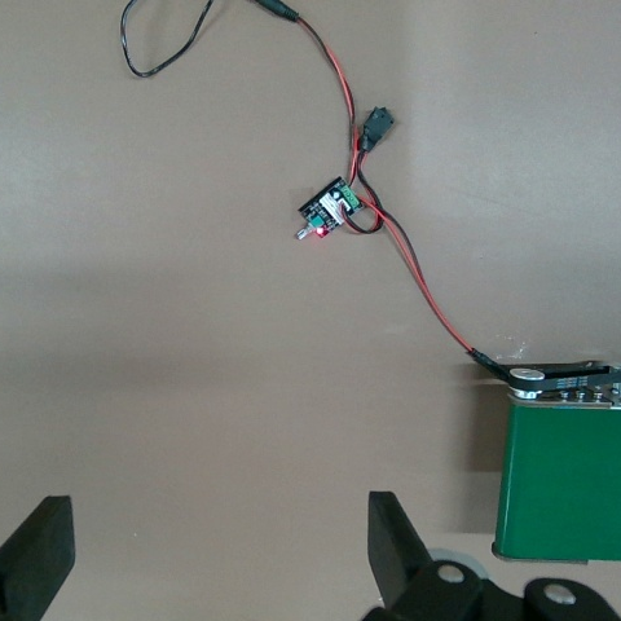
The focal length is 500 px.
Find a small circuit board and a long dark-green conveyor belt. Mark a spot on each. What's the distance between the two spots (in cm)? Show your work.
Small circuit board: pixel (333, 207), depth ≈ 46.4 cm
Long dark-green conveyor belt: pixel (589, 480), depth ≈ 44.7 cm
Difference across the image ≈ 33.8 cm
Depth difference = 46.4 − 44.7 = 1.7 cm
Straight-line distance = √(difference across the image² + depth difference²) = √(33.8² + 1.7²) = 33.8 cm
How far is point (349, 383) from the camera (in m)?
0.510
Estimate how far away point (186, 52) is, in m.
0.456
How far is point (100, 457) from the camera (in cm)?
53.9
